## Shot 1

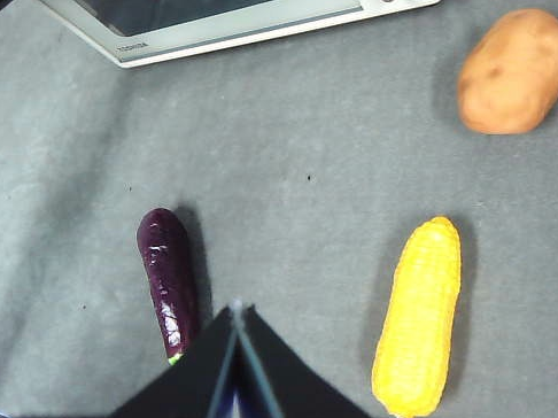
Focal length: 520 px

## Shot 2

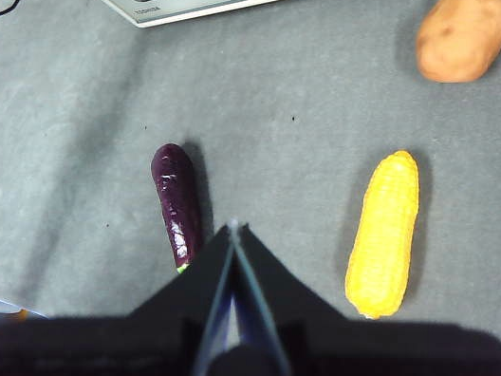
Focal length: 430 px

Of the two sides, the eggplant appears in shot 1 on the left.
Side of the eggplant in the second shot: left.
